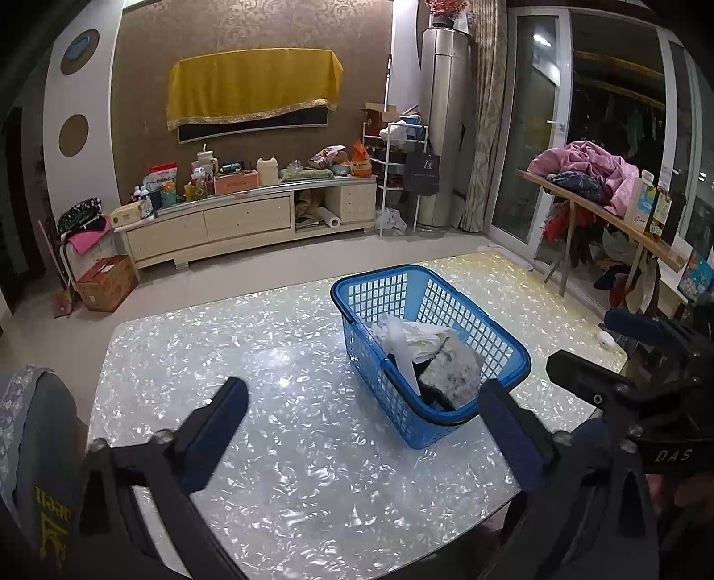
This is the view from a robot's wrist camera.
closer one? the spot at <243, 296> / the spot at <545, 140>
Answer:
The spot at <243, 296>
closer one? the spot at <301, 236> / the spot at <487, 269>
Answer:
The spot at <487, 269>
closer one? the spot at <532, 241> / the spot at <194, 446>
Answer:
The spot at <194, 446>
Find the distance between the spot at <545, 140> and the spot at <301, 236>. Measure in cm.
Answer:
Approximately 197.2 cm
